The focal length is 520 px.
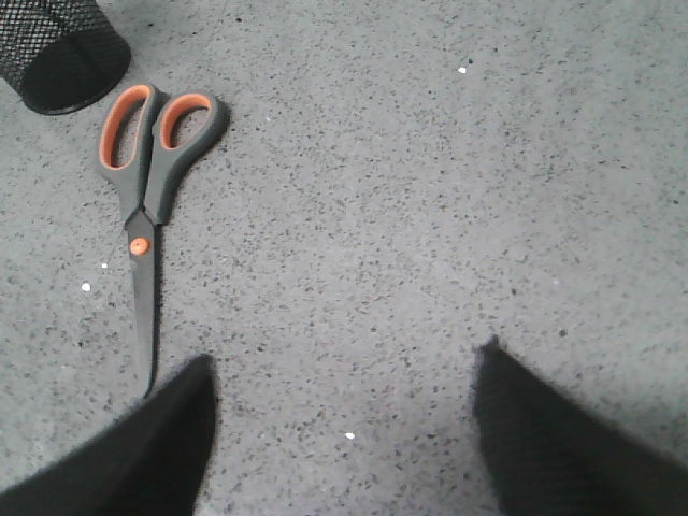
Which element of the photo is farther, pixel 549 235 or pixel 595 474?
pixel 549 235

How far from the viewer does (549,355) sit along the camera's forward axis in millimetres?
228

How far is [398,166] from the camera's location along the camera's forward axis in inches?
11.46

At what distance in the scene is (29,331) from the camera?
0.919 ft

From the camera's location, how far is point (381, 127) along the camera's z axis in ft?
1.008

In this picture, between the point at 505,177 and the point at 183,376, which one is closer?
the point at 183,376

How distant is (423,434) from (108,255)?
0.196m

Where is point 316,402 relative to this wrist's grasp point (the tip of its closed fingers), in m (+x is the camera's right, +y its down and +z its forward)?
(-0.015, 0.038, 0.118)

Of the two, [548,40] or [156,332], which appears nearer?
[156,332]

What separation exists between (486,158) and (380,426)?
150mm

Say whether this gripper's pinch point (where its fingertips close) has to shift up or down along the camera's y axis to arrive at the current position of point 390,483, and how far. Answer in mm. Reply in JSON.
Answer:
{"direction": "down", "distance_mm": 64}

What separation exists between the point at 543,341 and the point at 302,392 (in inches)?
4.30

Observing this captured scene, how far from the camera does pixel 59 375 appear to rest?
0.265 metres

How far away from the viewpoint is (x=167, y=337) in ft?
0.869

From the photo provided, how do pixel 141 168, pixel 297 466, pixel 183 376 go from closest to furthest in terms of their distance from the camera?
pixel 183 376
pixel 297 466
pixel 141 168

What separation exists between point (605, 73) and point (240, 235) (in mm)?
223

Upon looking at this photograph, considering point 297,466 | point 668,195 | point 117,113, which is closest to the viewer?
point 297,466

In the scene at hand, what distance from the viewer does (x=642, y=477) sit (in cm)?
6.6

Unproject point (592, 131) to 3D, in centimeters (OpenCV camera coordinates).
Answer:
(12.9, -6.1, 28.0)

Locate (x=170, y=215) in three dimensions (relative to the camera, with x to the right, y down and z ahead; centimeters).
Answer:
(-10.2, -1.8, 30.2)

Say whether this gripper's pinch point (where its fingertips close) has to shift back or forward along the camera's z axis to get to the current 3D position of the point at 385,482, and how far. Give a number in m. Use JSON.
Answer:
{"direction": "forward", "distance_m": 0.098}

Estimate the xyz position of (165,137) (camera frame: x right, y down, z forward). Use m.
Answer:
(-0.110, -0.066, 0.319)

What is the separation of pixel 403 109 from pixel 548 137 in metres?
0.083

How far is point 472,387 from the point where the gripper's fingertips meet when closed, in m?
0.126

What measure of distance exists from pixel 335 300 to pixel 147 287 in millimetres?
100

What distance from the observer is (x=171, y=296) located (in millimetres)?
276

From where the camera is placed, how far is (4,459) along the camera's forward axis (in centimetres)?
24.8
